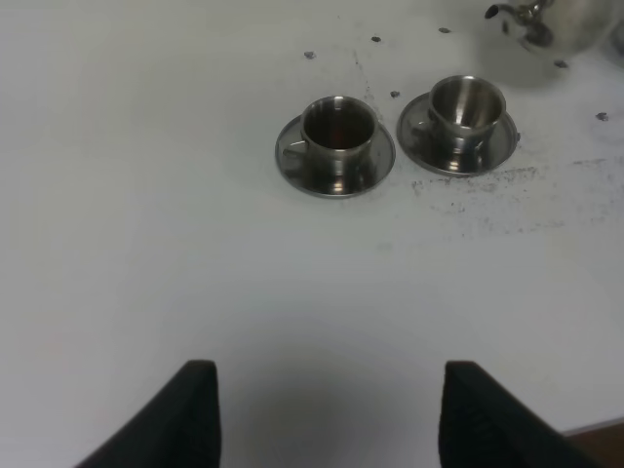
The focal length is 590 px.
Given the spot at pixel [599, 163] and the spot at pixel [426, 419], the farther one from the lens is the spot at pixel [599, 163].
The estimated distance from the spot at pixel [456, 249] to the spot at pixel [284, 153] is 15.4 centimeters.
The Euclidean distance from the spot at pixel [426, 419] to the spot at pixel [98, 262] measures 25.0 centimeters.
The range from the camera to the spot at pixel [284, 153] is 47.0 centimeters.
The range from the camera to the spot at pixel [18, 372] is 38.2 centimeters.
